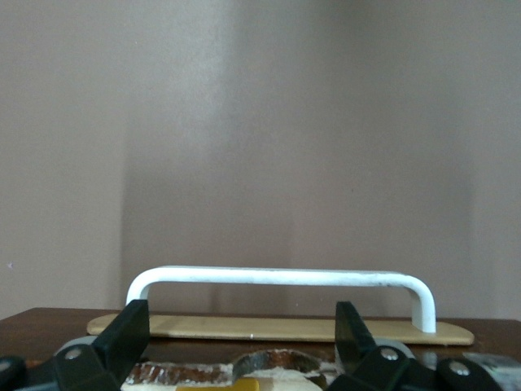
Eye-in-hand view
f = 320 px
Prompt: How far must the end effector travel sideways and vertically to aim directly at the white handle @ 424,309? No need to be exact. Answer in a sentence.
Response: Before approaching the white handle @ 424,309, the arm must first move 4 inches to the right and 0 inches up.

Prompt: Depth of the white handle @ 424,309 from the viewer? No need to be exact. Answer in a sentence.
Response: The white handle @ 424,309 lies at roughly 7 inches from the camera.

